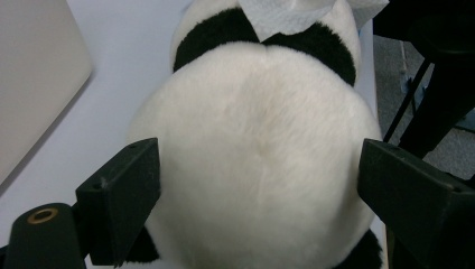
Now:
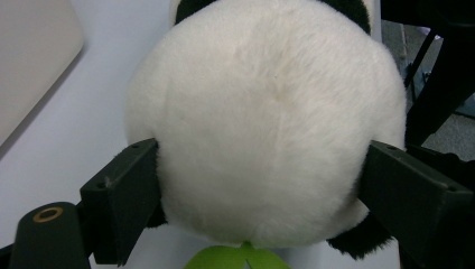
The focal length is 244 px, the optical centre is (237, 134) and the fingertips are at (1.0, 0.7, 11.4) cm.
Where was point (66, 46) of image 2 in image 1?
[76, 74]
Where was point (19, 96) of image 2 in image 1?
[33, 121]
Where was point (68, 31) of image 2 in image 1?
[78, 61]
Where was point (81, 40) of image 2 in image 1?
[89, 68]
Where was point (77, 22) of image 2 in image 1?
[87, 52]
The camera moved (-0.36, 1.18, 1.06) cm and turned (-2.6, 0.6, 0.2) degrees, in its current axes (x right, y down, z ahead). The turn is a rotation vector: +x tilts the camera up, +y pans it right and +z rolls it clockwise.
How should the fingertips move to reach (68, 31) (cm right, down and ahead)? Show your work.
Same point in image 1: (78, 61)
Lens distortion: small
Corrected for the turn = (78, 61) rotated by (2.6, -0.6, -0.2) degrees = (72, 49)
Disparity in y = 49 - 31 = 18 px
Pixels from centre = 49 - 134 = -85 px
Depth = (focal length * move down - pixels from centre * move ahead) / disparity = (244 * 1.18 - (-85) * 1.06) / 18 = (287.92 - (-90.1)) / 18 = 378.02 / 18 = 21.0 cm
Right of the camera ≈ -14.7 cm
Down from the camera ≈ -9.0 cm
From the fingertips = (right, down, depth) - fingertips = (-14.7, -9.0, 21.0) - (1.0, 0.7, 11.4) = (-15.7, -9.7, 9.6) cm
Between the fingers? no
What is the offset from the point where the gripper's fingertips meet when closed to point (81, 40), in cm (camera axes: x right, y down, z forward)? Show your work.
Same point in image 1: (89, 68)
Lens distortion: small
Corrected for the turn = (89, 68) rotated by (2.6, -0.6, -0.2) degrees = (83, 56)
Disparity in y = 56 - 40 = 16 px
Pixels from centre = 56 - 134 = -78 px
Depth = (focal length * move down - pixels from centre * move ahead) / disparity = (244 * 1.18 - (-78) * 1.06) / 16 = (287.92 - (-82.68)) / 16 = 370.6 / 16 = 23.2 cm
Right of the camera ≈ -15.0 cm
Down from the camera ≈ -9.0 cm
From the fingertips = (right, down, depth) - fingertips = (-15.0, -9.0, 23.2) - (1.0, 0.7, 11.4) = (-16.0, -9.7, 11.8) cm
Between the fingers? no
